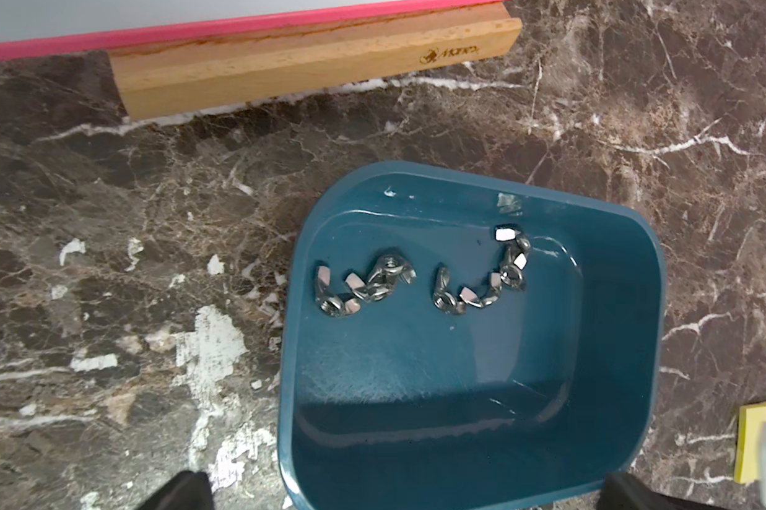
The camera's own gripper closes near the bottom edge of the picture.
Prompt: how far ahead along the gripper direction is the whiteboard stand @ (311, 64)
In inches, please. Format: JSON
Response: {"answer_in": 5.2}

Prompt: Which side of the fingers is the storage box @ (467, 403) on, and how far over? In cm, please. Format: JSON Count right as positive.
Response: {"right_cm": 4.4}

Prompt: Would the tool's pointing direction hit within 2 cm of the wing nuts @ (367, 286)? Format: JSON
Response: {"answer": false}

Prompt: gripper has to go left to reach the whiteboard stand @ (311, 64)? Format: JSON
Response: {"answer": true}

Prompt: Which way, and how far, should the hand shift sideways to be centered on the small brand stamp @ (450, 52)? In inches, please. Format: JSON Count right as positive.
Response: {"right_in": 0.9}

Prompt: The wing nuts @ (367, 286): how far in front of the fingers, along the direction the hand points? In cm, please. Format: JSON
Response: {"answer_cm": 15.1}

